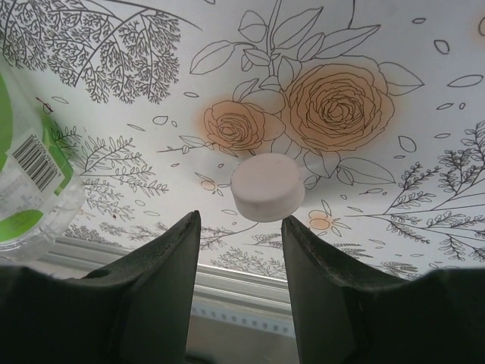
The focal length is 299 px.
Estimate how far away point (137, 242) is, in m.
0.233
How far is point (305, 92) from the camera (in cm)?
10.7
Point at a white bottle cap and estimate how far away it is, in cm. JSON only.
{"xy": [267, 187], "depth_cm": 12.6}
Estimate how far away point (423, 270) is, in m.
0.173
